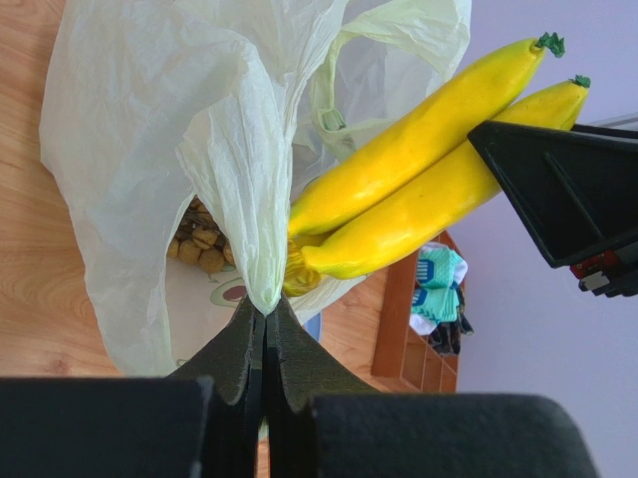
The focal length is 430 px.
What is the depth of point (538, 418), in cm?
3.1
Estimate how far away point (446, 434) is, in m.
0.03
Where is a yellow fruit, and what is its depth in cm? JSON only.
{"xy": [488, 85], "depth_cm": 22.2}
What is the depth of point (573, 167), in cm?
19.3
